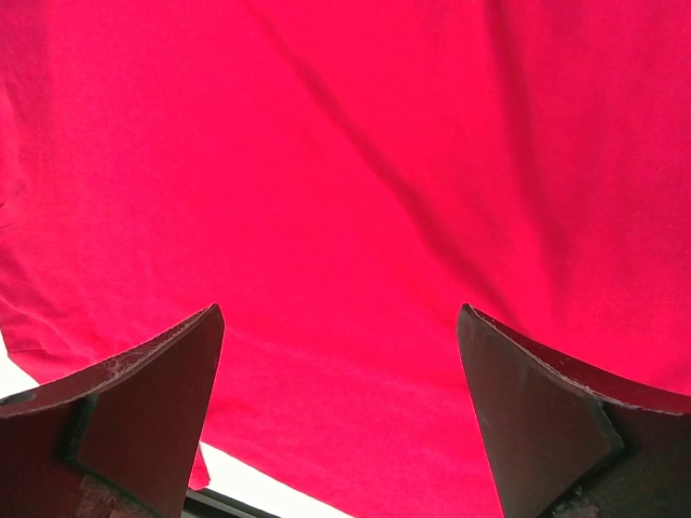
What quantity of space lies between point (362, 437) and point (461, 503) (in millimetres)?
70

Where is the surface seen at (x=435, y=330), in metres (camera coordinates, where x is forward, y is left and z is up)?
(0.233, -0.051, -0.039)

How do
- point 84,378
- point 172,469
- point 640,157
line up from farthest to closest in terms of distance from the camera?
1. point 640,157
2. point 172,469
3. point 84,378

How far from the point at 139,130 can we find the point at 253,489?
273 mm

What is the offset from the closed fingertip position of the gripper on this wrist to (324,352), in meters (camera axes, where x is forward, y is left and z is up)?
(0.115, 0.010, -0.037)

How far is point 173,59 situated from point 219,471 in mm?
298

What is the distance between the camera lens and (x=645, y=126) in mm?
175

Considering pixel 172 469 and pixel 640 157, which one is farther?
pixel 640 157

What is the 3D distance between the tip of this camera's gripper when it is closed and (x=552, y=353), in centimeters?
7.1

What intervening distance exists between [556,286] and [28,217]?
0.397 metres

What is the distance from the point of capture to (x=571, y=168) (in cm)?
18.9

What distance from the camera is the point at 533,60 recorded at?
0.603 ft

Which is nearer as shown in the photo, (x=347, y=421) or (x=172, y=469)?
(x=172, y=469)

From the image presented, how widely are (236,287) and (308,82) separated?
0.444 ft

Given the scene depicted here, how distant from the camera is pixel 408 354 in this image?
242mm

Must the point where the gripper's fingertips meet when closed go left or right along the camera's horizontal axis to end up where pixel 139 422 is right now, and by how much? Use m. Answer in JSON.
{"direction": "left", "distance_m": 0.042}

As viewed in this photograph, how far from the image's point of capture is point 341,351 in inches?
10.20

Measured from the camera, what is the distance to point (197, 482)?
337mm

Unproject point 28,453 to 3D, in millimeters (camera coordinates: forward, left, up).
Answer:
(59, 45, -28)

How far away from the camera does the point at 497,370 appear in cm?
11.2

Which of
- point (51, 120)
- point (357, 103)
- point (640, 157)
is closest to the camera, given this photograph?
point (640, 157)

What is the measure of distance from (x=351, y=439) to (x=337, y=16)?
0.247 meters

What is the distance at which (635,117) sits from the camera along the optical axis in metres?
0.175

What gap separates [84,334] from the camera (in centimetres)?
35.0

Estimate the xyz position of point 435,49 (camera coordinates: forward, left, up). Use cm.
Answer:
(19.7, -4.3, 9.9)

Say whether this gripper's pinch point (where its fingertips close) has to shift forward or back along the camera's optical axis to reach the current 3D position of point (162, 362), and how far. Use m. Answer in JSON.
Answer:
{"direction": "back", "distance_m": 0.048}

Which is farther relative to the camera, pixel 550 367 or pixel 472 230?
pixel 472 230
